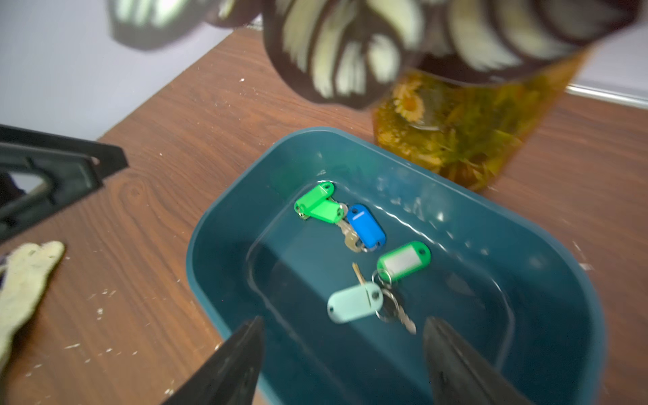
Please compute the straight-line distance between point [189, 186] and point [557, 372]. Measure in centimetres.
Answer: The direct distance between point [189, 186] and point [557, 372] works out to 38.8 cm.
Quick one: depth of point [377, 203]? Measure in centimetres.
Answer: In this image, the depth of point [377, 203] is roughly 23.1 cm.
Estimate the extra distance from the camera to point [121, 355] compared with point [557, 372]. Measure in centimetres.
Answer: Depth-wise, point [121, 355] exceeds point [557, 372] by 9.2 cm.
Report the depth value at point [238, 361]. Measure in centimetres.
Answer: Point [238, 361] has a depth from the camera of 7.2 cm.
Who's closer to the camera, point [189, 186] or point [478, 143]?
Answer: Looking at point [189, 186] and point [478, 143], the camera sits closer to point [478, 143].
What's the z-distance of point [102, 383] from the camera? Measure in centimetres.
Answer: Point [102, 383] appears at a camera distance of 20.6 cm.
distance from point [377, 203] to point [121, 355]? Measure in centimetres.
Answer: In the real scene, point [377, 203] and point [121, 355] are separated by 28.0 cm, point to point.
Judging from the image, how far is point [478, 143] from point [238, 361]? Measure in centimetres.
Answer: The straight-line distance between point [478, 143] and point [238, 361] is 20.7 cm.
